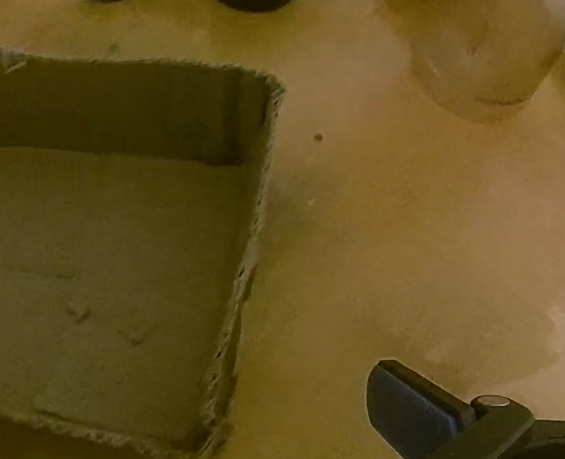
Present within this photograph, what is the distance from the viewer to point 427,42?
29.4 cm

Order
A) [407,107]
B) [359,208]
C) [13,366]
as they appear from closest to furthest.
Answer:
[13,366] → [359,208] → [407,107]

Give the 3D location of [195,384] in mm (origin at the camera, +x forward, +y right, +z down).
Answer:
(239, -35, 65)

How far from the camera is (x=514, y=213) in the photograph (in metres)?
0.287

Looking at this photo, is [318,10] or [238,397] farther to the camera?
[318,10]

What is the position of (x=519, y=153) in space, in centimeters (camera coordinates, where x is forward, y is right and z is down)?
(30.1, 13.1, -4.0)

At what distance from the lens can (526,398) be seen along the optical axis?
251mm

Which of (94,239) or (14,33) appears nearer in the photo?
(94,239)

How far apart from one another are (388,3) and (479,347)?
207 mm

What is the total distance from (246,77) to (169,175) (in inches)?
3.00

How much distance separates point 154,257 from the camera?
0.258m

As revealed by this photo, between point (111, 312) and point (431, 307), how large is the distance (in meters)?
0.145

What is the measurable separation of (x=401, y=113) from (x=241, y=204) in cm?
10.3

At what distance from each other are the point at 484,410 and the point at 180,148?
8.01 inches

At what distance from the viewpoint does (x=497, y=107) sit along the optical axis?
294 millimetres

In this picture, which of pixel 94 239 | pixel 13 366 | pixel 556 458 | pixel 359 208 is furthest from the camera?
pixel 359 208

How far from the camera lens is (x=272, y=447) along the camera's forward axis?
0.235 metres

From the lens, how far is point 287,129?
29.6 centimetres

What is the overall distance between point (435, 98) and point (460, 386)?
0.152 metres

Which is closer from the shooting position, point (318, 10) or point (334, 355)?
point (334, 355)

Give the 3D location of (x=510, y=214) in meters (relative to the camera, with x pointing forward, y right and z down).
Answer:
(0.286, 0.118, -0.007)

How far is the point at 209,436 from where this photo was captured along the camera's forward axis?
159 mm

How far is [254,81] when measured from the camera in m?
0.217
